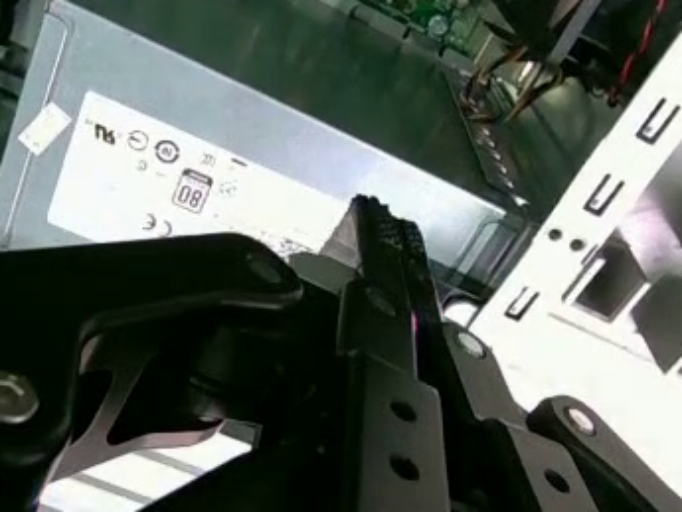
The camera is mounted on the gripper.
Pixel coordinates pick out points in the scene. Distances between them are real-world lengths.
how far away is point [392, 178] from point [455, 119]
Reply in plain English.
From point [455, 119] to point [392, 178] it is 7.0 cm.
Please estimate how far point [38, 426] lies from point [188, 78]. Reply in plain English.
The straight-line distance between point [38, 426] and point [188, 78] is 14.8 cm.
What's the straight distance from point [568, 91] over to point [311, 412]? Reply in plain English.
Taking depth into account, point [568, 91] and point [311, 412] are 20.4 cm apart.
